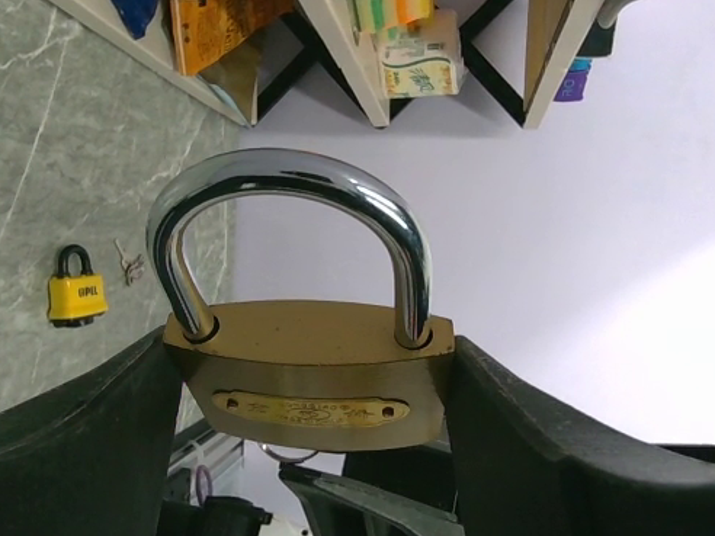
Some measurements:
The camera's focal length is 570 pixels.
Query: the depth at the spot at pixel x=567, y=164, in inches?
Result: The spot at pixel x=567, y=164 lies at roughly 31.4 inches from the camera.
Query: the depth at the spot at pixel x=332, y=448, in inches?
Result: The spot at pixel x=332, y=448 lies at roughly 6.2 inches from the camera.
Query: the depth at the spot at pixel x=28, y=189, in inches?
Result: The spot at pixel x=28, y=189 lies at roughly 17.6 inches from the camera.
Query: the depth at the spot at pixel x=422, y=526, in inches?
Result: The spot at pixel x=422, y=526 lies at roughly 7.5 inches from the camera.
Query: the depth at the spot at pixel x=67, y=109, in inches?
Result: The spot at pixel x=67, y=109 lies at roughly 19.1 inches from the camera.
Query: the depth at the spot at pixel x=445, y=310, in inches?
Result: The spot at pixel x=445, y=310 lies at roughly 33.0 inches from the camera.
